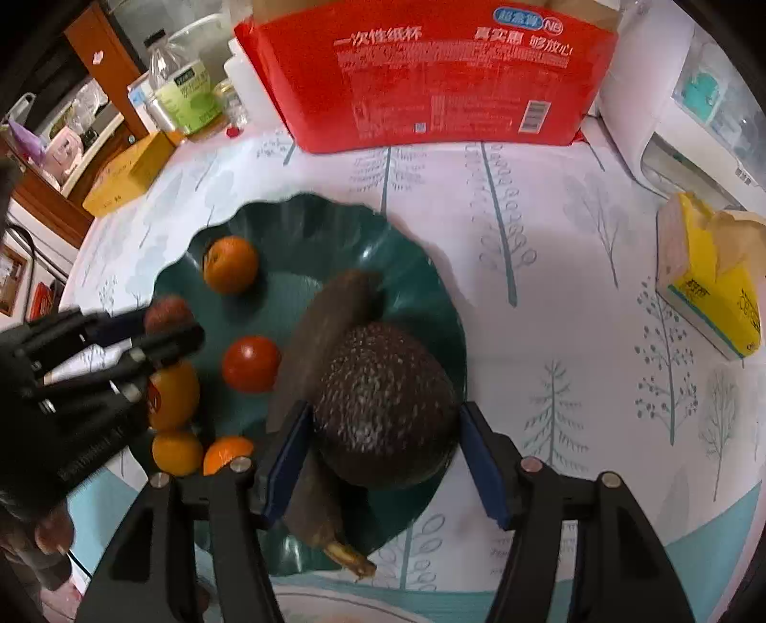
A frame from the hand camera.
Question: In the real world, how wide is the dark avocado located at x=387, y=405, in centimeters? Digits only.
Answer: 5.2

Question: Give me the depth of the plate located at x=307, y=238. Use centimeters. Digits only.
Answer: 18.1

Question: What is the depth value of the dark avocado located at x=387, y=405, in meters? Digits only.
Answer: 0.094

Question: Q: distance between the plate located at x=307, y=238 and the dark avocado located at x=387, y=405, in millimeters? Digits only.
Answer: 132

